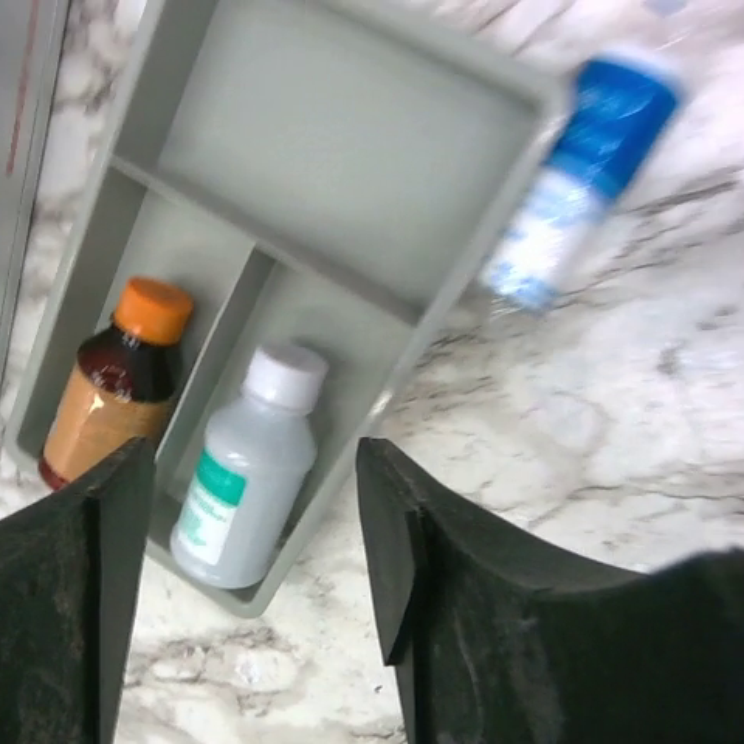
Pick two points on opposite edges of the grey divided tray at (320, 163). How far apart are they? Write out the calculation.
Real span ~ 14.3 cm
Edges: (89, 187), (417, 358)
Apparent span = sqrt((417 - 89)**2 + (358 - 187)**2) = 370 px
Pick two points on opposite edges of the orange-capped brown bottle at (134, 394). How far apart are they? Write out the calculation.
Real span ~ 4.2 cm
Edges: (72, 372), (170, 407)
Apparent span = sqrt((170 - 72)**2 + (407 - 372)**2) = 104 px
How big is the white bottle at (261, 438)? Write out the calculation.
Real span ~ 10.4 cm
Edges: (213, 584), (292, 346)
Apparent span = sqrt((292 - 213)**2 + (584 - 346)**2) = 251 px
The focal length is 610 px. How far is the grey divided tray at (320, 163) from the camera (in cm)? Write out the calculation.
Depth = focal length * real span / apparent span = 610 * 14.3 / 370 = 23.6 cm
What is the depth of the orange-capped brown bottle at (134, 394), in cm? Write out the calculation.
Depth = focal length * real span / apparent span = 610 * 4.2 / 104 = 24.6 cm
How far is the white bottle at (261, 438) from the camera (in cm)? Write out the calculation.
Depth = focal length * real span / apparent span = 610 * 10.4 / 251 = 25.3 cm
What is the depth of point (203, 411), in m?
0.282
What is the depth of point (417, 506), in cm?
9.9
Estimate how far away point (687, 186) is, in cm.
20.2
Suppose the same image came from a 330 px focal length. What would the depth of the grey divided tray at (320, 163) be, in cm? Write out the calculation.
Depth = focal length * real span / apparent span = 330 * 14.3 / 370 = 12.8 cm
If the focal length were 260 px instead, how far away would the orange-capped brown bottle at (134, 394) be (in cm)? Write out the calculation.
Depth = focal length * real span / apparent span = 260 * 4.2 / 104 = 10.5 cm
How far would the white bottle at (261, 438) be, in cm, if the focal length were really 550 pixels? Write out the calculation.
Depth = focal length * real span / apparent span = 550 * 10.4 / 251 = 22.8 cm
